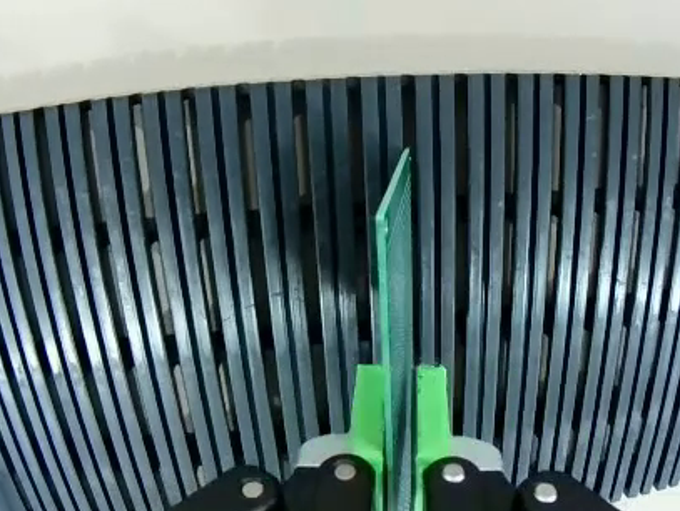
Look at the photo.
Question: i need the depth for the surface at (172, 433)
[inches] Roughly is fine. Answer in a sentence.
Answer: The estimated depth of the surface at (172, 433) from the camera is 8 inches.

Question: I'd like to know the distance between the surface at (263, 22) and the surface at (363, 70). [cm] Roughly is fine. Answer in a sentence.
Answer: The surface at (263, 22) and the surface at (363, 70) sit about 4 centimeters from each other.

